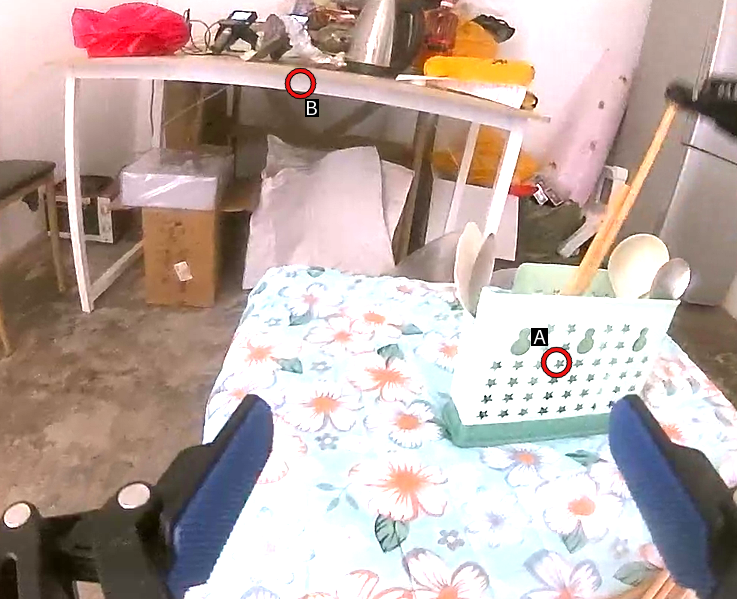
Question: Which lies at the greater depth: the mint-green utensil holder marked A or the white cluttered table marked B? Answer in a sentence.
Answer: The farther one is the white cluttered table.

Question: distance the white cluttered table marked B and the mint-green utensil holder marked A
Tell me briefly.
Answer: roughly 78.3 centimeters

